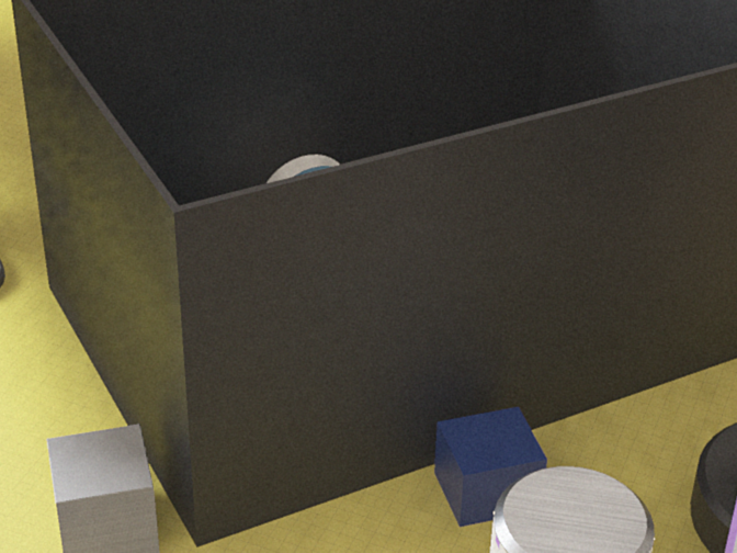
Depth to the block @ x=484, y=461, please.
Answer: 83.5 centimeters.
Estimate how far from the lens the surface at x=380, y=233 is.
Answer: 76.9 centimeters.
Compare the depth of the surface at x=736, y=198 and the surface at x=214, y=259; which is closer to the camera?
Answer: The surface at x=214, y=259.
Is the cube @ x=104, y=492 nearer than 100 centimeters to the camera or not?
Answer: Yes.
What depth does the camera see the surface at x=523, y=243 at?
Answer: 82.2 centimeters.
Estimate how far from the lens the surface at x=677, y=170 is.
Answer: 84.7 centimeters.
